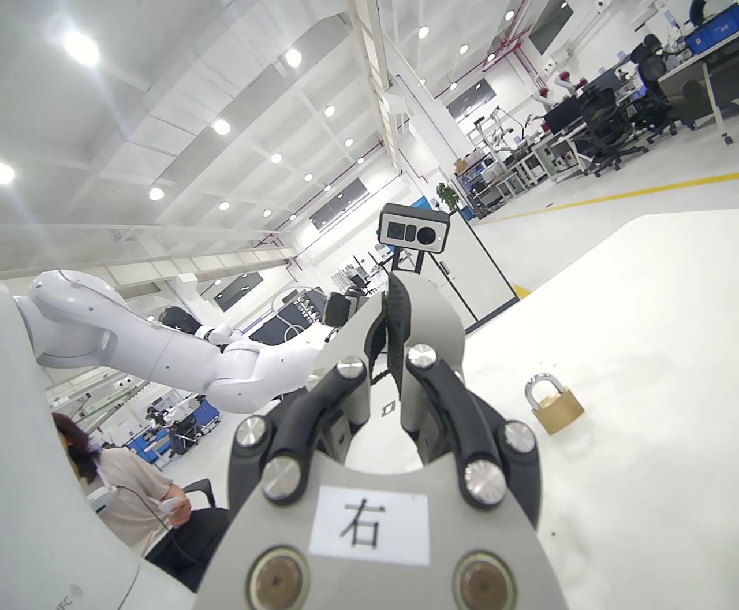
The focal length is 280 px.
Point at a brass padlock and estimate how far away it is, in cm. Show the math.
Position in the image: (555, 406)
Edges: (533, 413), (568, 387)
Span in the image = sqrt((568 - 533)^2 + (413 - 387)^2) = 44 px
Physical span ≈ 4.4 cm
Distance from the camera = focal length * physical span / span in the image = 280 * 4.4 / 44 = 28.0 cm
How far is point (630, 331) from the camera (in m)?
0.318
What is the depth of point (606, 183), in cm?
329.9
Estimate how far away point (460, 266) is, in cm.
190.9
